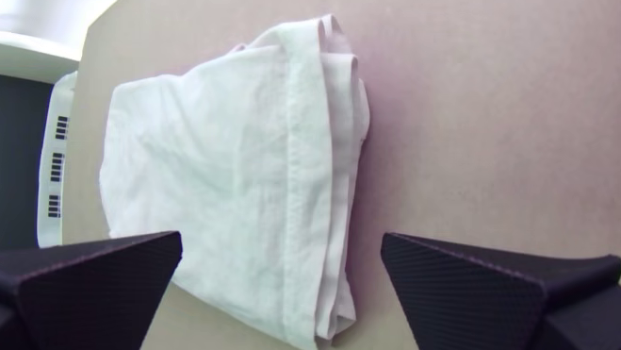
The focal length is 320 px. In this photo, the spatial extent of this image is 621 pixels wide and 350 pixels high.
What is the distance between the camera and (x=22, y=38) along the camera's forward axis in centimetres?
66.4

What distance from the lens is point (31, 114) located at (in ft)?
3.594

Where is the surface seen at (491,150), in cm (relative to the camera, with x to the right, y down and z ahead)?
(8.7, -1.1, 13.8)

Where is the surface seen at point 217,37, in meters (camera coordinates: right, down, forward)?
(-0.081, -0.122, 0.259)

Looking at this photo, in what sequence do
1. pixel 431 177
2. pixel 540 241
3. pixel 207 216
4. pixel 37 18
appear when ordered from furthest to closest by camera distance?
pixel 37 18 > pixel 207 216 > pixel 431 177 > pixel 540 241

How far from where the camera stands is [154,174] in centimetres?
22.2

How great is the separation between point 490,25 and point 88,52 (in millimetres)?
709

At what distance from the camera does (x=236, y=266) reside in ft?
0.587

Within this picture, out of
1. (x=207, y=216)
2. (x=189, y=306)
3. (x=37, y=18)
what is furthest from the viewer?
(x=37, y=18)

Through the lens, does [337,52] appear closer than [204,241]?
Yes

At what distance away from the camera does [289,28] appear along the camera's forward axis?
0.139 metres

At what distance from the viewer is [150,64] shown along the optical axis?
1.086 ft

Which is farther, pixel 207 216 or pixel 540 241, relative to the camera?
pixel 207 216

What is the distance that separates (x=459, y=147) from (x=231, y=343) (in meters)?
0.219

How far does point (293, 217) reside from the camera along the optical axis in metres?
0.155

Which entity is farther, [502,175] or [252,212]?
[252,212]

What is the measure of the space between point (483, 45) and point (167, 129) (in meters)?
0.194

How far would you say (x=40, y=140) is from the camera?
3.743 ft

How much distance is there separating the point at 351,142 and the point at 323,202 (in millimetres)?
30

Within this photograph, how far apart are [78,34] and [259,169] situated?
93.7cm

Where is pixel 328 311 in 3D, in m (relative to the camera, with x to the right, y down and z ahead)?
(0.010, 0.068, 0.151)

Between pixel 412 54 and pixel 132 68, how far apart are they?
0.362m

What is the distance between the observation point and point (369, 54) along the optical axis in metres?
0.177
